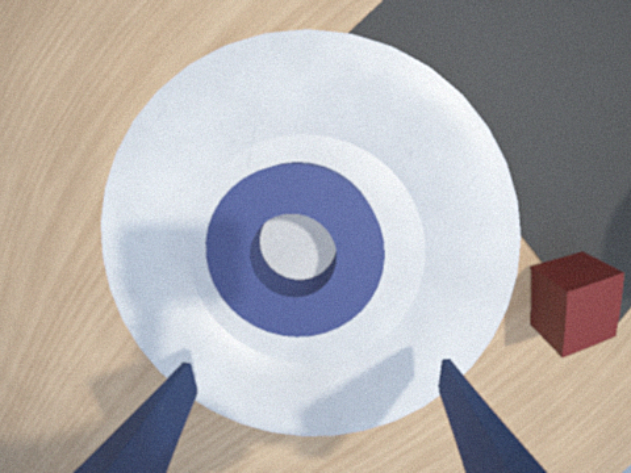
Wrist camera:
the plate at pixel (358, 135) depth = 13.4 cm
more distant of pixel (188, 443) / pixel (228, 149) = pixel (188, 443)
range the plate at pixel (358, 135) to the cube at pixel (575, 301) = 11.2 cm
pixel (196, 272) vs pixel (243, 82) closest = pixel (243, 82)
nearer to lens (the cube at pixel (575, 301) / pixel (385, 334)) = the cube at pixel (575, 301)
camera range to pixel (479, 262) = 13.7 cm
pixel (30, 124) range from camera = 14.6 cm
